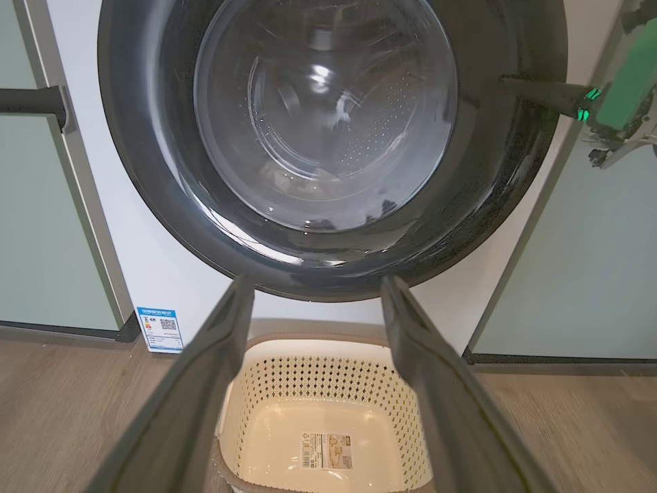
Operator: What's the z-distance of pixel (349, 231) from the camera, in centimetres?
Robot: 44.3
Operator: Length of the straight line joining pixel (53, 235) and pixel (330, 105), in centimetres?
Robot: 43.0
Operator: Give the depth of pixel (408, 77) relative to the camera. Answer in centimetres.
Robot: 36.4
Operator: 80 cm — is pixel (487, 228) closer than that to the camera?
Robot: yes
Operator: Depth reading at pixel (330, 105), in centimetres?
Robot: 39.0
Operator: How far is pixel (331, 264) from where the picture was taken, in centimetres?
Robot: 45.1
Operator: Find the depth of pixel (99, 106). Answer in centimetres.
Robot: 37.7
